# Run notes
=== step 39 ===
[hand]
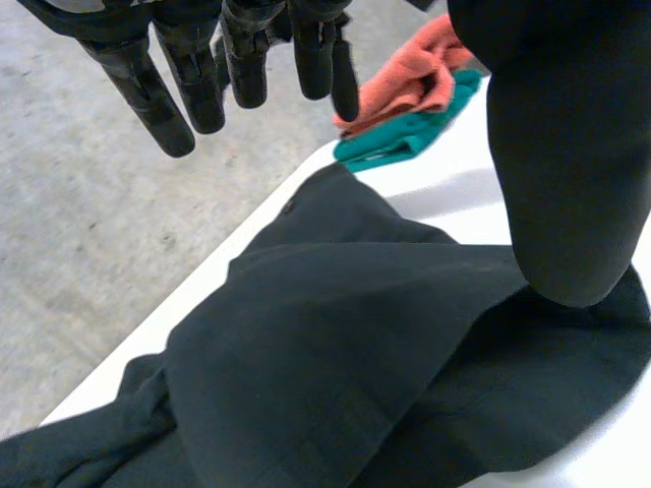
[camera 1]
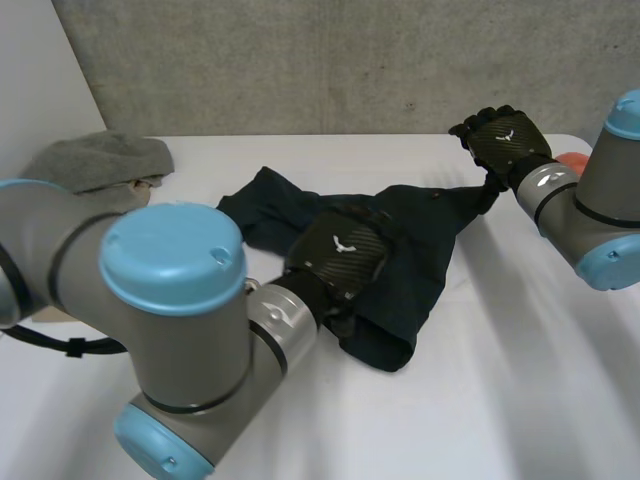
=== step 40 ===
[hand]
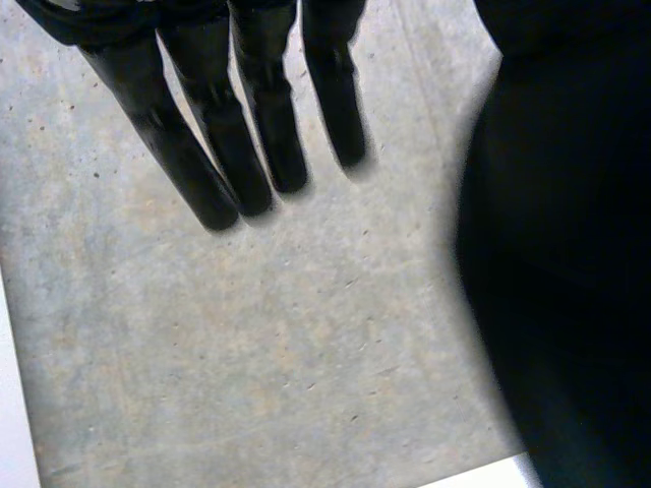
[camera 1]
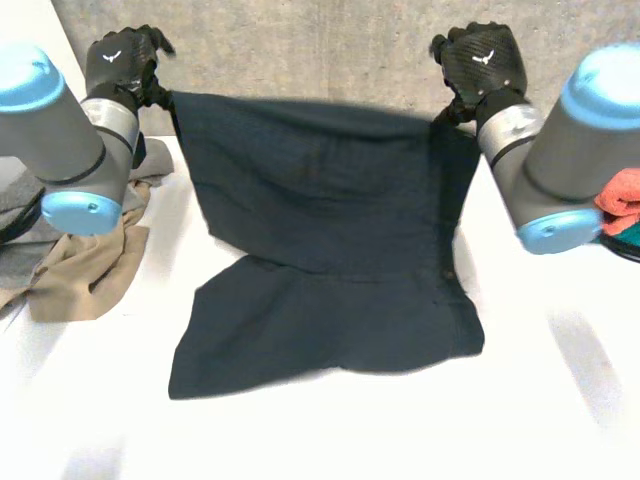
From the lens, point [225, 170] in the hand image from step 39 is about 30.6 inches away.
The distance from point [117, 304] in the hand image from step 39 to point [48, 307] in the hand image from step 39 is 3.6 inches.
